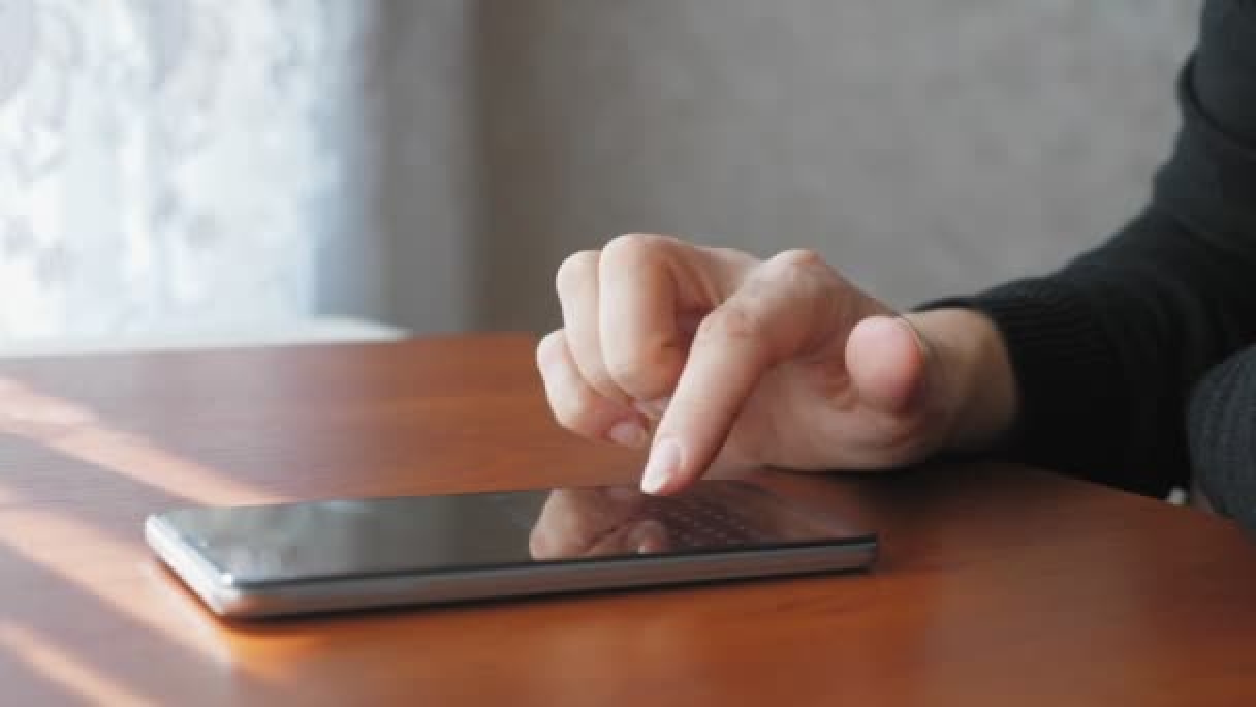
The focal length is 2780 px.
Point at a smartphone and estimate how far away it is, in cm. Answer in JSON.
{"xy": [492, 544], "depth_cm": 56.6}
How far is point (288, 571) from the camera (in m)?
0.539
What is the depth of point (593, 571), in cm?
55.6
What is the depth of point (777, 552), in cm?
57.3
